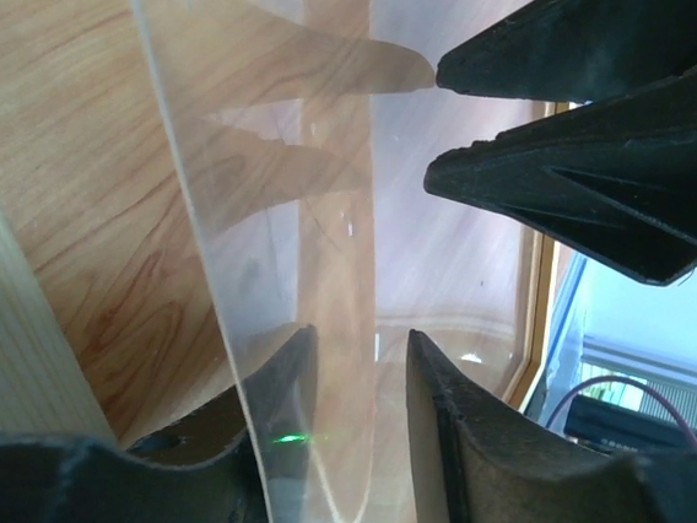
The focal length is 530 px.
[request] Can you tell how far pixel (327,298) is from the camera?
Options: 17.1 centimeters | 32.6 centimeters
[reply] 17.1 centimeters
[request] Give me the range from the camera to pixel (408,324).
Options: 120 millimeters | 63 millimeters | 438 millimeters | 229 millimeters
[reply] 229 millimeters
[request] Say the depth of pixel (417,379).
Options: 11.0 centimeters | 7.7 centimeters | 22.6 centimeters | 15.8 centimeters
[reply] 11.0 centimeters
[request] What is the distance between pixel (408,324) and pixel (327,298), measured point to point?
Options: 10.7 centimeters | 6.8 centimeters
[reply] 6.8 centimeters
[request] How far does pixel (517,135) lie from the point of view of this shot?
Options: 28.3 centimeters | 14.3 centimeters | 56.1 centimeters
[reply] 14.3 centimeters
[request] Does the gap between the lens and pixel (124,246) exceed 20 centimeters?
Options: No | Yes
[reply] No
